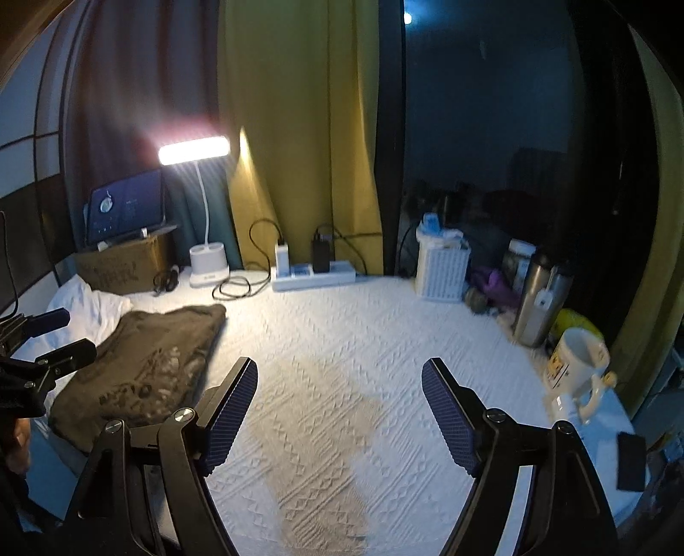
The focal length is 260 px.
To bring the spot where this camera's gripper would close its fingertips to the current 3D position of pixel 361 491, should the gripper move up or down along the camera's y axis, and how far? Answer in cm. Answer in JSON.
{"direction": "down", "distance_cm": 17.6}

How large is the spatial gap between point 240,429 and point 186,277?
470mm

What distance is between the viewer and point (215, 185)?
509mm

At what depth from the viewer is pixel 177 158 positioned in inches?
16.10

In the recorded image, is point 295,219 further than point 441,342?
Yes

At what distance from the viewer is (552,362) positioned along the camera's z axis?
0.296 m

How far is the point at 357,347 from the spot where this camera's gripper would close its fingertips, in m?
0.297

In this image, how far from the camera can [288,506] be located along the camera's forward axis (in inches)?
8.05

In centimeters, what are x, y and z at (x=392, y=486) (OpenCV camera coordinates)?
(5.5, 21.0, 22.6)

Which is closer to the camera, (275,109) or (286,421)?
(286,421)

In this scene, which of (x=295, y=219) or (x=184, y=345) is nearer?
(x=184, y=345)

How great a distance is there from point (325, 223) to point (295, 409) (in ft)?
1.342

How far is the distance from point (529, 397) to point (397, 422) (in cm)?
21.3

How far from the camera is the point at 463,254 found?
46.5 cm

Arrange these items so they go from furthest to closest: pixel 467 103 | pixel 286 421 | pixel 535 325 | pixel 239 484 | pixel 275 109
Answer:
pixel 467 103, pixel 275 109, pixel 535 325, pixel 286 421, pixel 239 484

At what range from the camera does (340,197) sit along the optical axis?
0.537 metres

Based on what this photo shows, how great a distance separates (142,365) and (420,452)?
0.414m

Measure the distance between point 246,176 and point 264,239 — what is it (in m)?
0.156

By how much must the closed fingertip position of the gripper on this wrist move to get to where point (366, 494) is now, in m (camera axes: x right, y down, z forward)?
(0.025, 0.178, 0.090)

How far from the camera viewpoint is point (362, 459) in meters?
0.257

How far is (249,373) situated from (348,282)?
49.8cm

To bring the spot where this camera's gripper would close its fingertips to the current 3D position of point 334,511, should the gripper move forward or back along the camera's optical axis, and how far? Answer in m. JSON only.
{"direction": "forward", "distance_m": 0.073}

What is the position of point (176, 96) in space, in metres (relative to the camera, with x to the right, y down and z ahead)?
(-0.358, -0.426, 0.363)

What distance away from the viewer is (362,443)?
0.906ft

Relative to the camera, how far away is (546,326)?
34.6cm

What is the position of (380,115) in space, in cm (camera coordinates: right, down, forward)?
(8.0, -36.8, 45.5)

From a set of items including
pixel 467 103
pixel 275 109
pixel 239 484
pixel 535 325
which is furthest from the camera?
pixel 467 103
